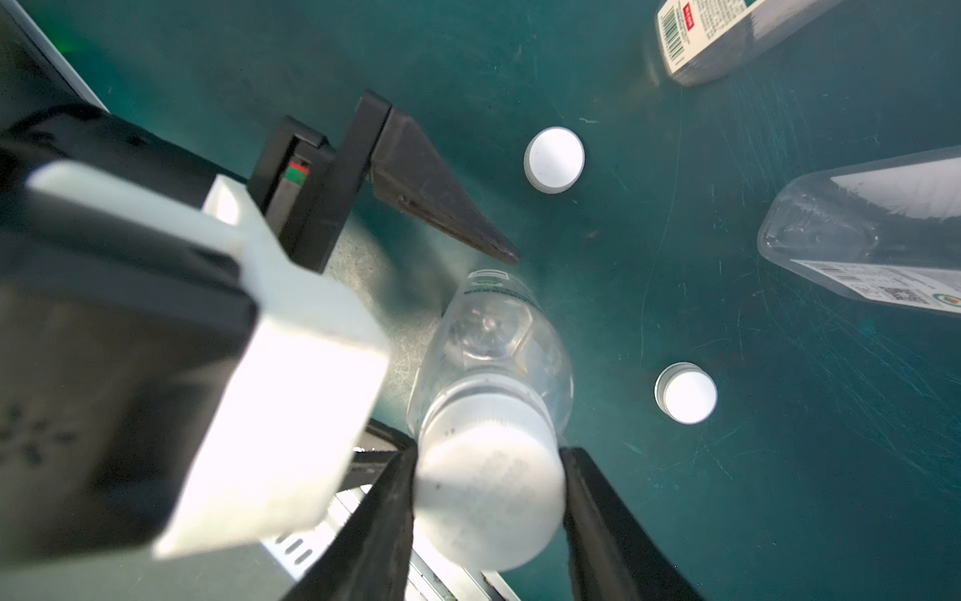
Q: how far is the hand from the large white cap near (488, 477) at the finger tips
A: roughly 17 millimetres
